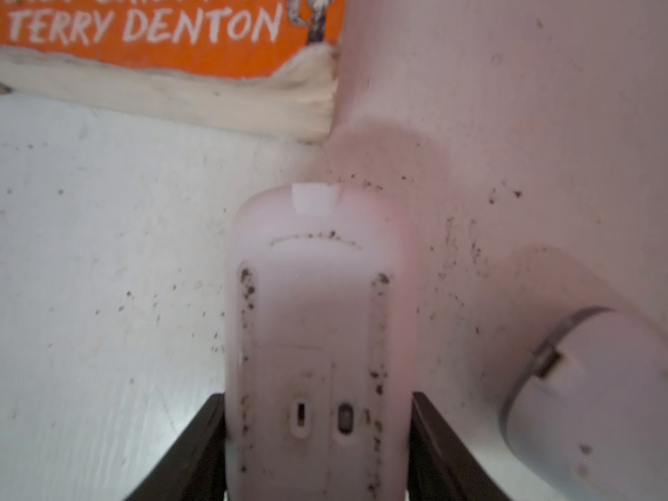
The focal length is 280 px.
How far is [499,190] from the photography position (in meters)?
0.11

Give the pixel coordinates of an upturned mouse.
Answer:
(317, 325)

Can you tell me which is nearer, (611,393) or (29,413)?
(611,393)

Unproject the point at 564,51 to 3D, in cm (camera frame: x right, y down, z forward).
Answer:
(8.4, -6.8, 10.6)

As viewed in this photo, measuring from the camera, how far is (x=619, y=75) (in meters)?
0.11

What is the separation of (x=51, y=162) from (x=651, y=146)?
225 millimetres

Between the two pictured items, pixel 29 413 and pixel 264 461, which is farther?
pixel 29 413

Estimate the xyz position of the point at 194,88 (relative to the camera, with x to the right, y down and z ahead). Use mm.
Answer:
(-41, -45, 81)

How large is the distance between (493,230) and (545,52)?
6.3 cm

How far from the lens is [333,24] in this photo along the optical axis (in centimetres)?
7.0

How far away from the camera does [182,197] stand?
0.10m

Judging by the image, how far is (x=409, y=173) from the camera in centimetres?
10.6

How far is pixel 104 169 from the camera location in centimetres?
10.5

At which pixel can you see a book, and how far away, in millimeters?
(142, 25), 76 millimeters

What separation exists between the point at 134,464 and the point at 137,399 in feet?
0.08

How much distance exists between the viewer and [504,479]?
0.354ft

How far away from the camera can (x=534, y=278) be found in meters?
0.11

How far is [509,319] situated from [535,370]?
2.3cm
